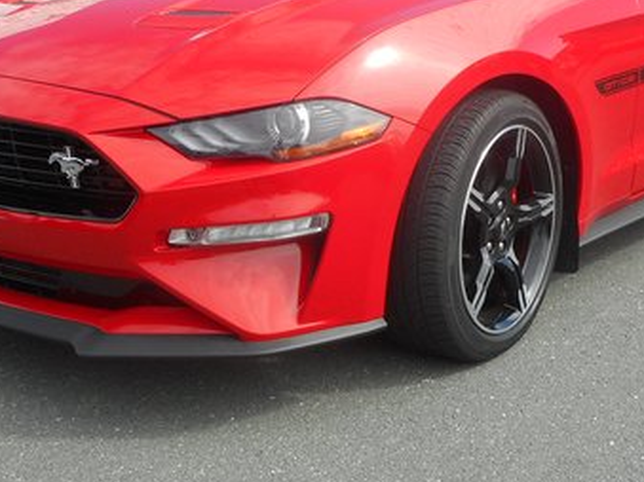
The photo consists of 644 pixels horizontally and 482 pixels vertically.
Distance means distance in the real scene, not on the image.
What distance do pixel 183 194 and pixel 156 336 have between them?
1.14ft

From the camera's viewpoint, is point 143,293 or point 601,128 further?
point 601,128

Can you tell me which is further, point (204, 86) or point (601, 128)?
point (601, 128)

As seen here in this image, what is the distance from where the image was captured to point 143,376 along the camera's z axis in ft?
9.70

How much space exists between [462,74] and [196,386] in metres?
1.02

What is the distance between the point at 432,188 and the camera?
2.75 metres

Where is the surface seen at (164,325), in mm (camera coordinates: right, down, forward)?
(-356, 190, 2613)

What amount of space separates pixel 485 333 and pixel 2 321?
47.5 inches

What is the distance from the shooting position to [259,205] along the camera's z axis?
2.53 m

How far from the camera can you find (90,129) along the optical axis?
2526 mm

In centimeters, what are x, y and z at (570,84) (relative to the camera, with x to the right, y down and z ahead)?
(68, -43, 311)

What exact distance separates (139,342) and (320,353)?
65 centimetres

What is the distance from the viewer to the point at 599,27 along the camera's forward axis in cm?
320

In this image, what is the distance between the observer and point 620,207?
138 inches

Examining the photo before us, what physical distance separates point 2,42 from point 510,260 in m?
1.46

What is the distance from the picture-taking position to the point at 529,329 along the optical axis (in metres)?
3.25

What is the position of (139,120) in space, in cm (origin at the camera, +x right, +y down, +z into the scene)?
(-40, -27, 253)

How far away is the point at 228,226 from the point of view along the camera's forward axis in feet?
8.32

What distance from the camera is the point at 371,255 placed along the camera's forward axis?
269 centimetres

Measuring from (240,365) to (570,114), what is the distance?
1130mm
